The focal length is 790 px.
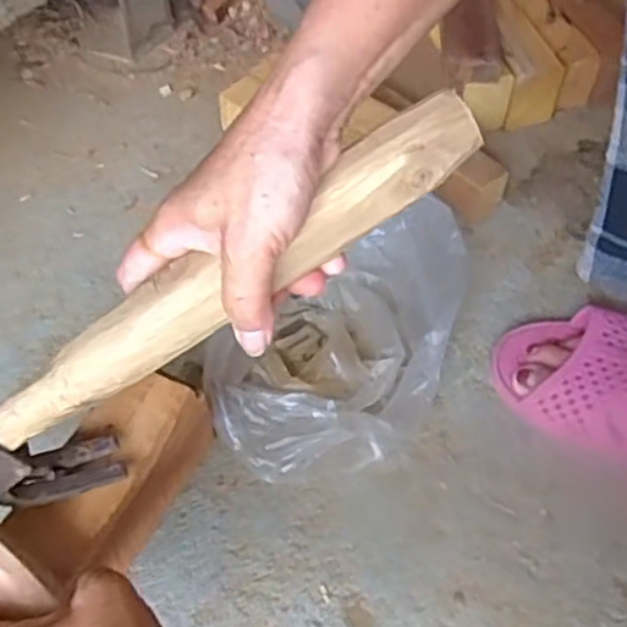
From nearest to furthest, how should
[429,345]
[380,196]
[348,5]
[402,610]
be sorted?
[348,5]
[380,196]
[402,610]
[429,345]

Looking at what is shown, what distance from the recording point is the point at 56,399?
37.8 centimetres

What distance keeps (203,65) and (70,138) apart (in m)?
0.158

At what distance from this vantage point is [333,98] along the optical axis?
34.0 centimetres

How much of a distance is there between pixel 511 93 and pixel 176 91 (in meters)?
0.323

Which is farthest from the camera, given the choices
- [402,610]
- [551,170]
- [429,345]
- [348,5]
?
[551,170]

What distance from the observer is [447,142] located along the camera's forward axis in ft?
1.176

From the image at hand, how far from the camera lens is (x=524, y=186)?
27.62 inches

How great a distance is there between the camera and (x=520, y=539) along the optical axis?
513mm

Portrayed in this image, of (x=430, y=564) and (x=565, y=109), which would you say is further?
(x=565, y=109)

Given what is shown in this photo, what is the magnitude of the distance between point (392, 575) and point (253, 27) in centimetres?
58.0

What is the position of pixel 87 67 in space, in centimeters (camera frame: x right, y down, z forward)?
(-22.3, -24.4, 78.6)

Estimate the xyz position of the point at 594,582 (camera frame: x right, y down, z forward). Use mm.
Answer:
(179, 170, 497)

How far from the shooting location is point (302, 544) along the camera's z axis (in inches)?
20.02

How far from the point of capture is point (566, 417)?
0.524m

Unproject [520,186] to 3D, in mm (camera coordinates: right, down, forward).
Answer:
(187, -115, 701)

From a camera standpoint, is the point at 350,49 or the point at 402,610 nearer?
the point at 350,49

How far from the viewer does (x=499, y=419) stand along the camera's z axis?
1.842 feet

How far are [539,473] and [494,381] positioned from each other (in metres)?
0.072

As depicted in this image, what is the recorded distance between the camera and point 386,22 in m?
0.336

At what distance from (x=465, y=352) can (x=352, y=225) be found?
255 mm

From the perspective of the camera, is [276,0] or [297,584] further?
[276,0]

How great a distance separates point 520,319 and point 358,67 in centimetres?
32.9
